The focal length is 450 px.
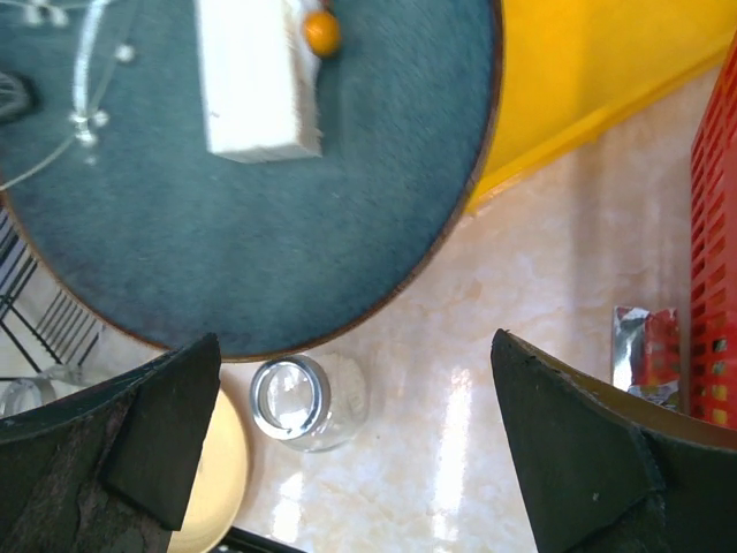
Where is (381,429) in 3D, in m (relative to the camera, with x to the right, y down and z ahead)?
(0.013, 0.145, 0.439)

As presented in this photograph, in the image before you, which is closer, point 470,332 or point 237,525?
point 470,332

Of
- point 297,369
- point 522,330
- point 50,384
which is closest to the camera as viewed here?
point 297,369

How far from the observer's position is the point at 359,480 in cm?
43.7

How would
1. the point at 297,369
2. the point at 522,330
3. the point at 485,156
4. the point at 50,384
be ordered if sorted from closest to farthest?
the point at 485,156 → the point at 297,369 → the point at 522,330 → the point at 50,384

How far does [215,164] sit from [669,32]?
45.4cm

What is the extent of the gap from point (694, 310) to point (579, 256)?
98 mm

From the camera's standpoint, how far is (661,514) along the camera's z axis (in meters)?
0.066

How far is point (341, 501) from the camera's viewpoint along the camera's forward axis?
0.439 m

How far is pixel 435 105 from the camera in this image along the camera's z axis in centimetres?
15.4

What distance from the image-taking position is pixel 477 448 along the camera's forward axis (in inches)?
15.98

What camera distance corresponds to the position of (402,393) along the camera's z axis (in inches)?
17.29

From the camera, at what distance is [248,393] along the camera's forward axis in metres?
0.497

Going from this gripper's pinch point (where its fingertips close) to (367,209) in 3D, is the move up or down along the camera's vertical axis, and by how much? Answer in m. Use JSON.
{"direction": "up", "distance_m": 0.046}

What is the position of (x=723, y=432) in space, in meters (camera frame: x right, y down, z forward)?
(0.058, 0.025, 0.073)

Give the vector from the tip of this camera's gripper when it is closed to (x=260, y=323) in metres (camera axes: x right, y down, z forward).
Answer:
(-0.037, -0.004, 0.023)

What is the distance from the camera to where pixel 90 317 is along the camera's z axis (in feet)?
1.940

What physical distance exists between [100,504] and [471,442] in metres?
0.374

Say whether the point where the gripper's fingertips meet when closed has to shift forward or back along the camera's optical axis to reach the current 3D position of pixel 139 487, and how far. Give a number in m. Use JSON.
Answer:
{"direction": "back", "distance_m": 0.055}

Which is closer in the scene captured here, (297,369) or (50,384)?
(297,369)

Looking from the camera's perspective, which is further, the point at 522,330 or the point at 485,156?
the point at 522,330

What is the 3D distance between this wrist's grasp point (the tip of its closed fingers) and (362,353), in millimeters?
317

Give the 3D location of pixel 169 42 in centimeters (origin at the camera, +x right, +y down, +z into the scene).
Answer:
(-8.2, -9.8, 18.3)

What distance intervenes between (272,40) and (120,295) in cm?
11.5

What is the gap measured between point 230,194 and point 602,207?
35.4cm

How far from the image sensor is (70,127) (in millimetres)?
192

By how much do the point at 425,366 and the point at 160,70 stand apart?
335 millimetres
